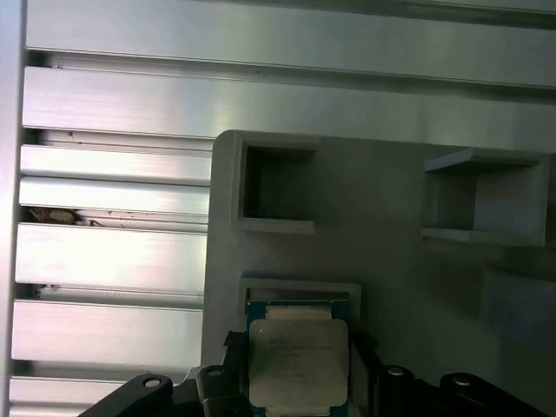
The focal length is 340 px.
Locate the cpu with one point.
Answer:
[298,361]

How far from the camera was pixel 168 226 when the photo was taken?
178 mm

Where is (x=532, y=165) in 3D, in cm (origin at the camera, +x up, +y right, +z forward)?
(1.9, 10.4, 13.9)

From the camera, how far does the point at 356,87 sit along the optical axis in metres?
0.180

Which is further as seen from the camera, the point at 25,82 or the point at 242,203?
the point at 25,82

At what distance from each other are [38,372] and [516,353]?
0.251 meters

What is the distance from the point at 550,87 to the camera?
0.182 metres

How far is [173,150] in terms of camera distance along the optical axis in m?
0.178

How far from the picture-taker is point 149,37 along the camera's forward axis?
0.574 ft

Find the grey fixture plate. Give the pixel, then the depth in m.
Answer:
(400,287), 0.175 m

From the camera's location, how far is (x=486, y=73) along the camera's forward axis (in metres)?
0.180

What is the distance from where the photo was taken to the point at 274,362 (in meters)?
0.140

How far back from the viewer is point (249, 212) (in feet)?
0.510

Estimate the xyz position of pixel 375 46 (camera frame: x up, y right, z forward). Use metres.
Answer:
(0.087, 0.051, 0.179)

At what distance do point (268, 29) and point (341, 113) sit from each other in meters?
0.058

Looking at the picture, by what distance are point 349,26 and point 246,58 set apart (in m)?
0.057

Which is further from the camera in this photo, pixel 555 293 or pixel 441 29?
pixel 441 29

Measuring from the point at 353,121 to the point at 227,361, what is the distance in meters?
0.129
